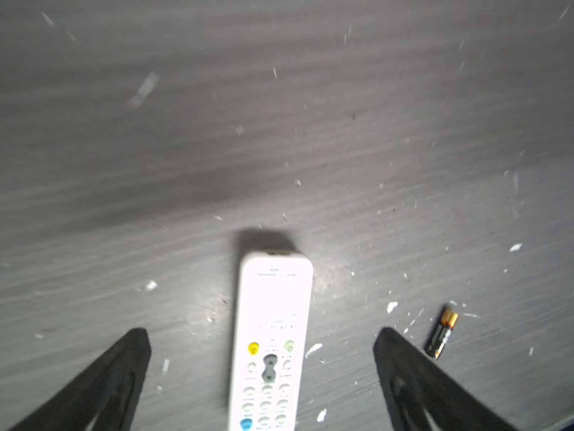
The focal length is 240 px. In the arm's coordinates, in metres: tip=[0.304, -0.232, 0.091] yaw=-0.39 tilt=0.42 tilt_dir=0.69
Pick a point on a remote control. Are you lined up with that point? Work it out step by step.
Remote control: at (275, 279)
Spot straight below the gripper: (232, 269)
Error right in the image ≈ 0.025 m
Error up in the image ≈ -0.001 m
Image right, in the arm's axes = (cos(yaw), sin(yaw)) = (cos(-0.39), sin(-0.39)) = (0.925, -0.380)
Image up, in the arm's axes = (-sin(yaw), cos(yaw)) = (0.380, 0.925)
Move = error right × image right + error up × image up = 0.025 × (0.925, -0.380) + (-0.001) × (0.380, 0.925) = (0.023, -0.010) m
Goal = tip + move = (0.304, -0.232) + (0.023, -0.010) = (0.327, -0.242) m
Length of the move = √(0.023² + (-0.010)²) = 0.025 m
Lined up (within 0.02 m)? 0.025 ≥ 0.02, so no
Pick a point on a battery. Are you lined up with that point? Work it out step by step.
Battery: at (447, 322)
Spot straight below the gripper: (232, 269)
Error right in the image ≈ 0.188 m
Error up in the image ≈ -0.058 m
Image right, in the arm's axes = (cos(yaw), sin(yaw)) = (cos(-0.39), sin(-0.39)) = (0.925, -0.380)
Image up, in the arm's axes = (-sin(yaw), cos(yaw)) = (0.380, 0.925)
Move = error right × image right + error up × image up = 0.188 × (0.925, -0.380) + (-0.058) × (0.380, 0.925) = (0.152, -0.125) m
Goal = tip + move = (0.304, -0.232) + (0.152, -0.125) = (0.456, -0.357) m
Length of the move = √(0.152² + (-0.125)²) = 0.197 m
Lined up (within 0.02 m)? 0.197 ≥ 0.02, so no
